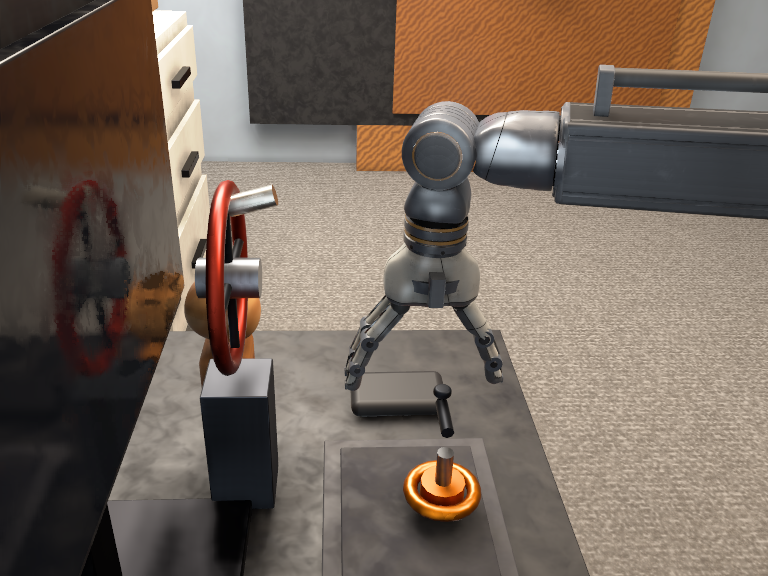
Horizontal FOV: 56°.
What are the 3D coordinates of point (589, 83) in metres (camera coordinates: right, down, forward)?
(1.050, -1.045, 3.712)

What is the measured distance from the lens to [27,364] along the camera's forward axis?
0.399 meters

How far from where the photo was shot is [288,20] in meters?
3.495

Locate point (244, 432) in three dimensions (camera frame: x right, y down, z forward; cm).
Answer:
(-14.7, 15.3, 76.8)

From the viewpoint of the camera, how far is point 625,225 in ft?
11.085

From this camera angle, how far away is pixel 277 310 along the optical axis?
8.594 feet

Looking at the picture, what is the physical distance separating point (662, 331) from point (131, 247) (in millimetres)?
2319

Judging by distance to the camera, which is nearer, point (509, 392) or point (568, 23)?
point (509, 392)

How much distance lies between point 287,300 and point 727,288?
1727mm

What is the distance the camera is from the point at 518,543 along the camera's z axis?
31.25 inches

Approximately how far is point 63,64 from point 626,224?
322.8cm

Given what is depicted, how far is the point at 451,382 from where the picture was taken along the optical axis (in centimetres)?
104.5

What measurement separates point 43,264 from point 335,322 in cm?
214.5

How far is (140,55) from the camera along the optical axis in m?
0.632

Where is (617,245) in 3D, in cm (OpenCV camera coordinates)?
(102.4, -18.6, 318.7)

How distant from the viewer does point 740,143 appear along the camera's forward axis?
1.809 feet

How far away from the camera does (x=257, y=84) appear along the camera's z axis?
3635mm

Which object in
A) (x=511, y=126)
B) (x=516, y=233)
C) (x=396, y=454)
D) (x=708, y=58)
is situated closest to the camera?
(x=511, y=126)

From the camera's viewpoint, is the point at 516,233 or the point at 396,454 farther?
the point at 516,233

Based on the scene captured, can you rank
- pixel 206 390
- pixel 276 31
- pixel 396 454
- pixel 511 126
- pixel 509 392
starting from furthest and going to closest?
pixel 276 31, pixel 509 392, pixel 396 454, pixel 206 390, pixel 511 126

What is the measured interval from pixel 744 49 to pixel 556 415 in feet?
8.913

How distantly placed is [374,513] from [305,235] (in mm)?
2450

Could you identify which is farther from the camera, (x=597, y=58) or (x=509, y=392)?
(x=597, y=58)
